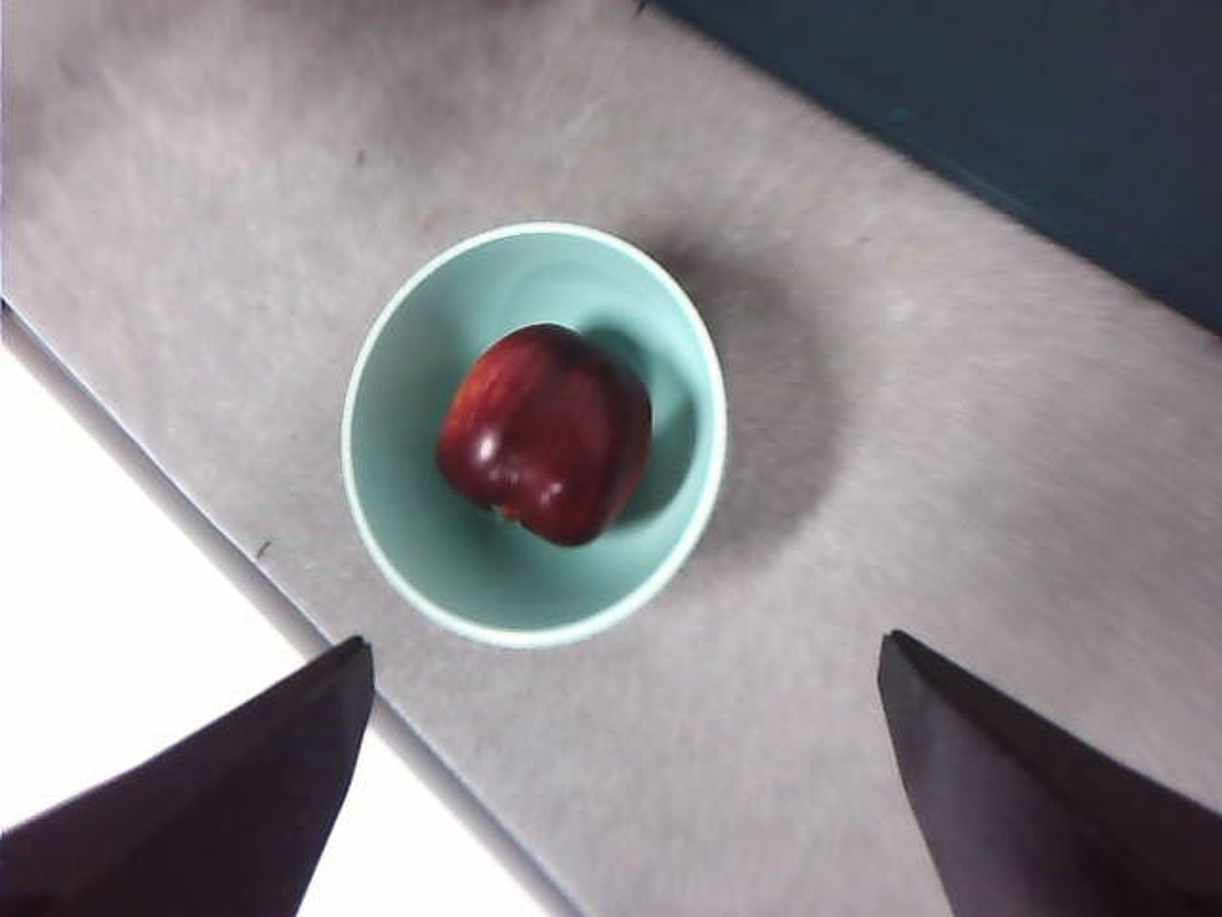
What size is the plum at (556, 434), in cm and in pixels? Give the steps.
Actual span ≈ 6.2 cm
Endpoints: (461, 384), (640, 479)
Apparent span = √((640 − 461)² + (479 − 384)²) = 203 px
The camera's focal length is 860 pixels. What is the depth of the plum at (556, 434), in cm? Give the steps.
Depth = focal length × actual span ÷ apparent span = 860 × 6.2 ÷ 203 = 26.3 cm
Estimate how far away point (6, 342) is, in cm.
40.0
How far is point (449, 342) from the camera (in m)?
0.280
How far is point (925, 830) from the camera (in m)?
0.109
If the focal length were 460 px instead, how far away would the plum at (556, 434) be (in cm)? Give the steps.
Depth = focal length × actual span ÷ apparent span = 460 × 6.2 ÷ 203 = 14.0 cm
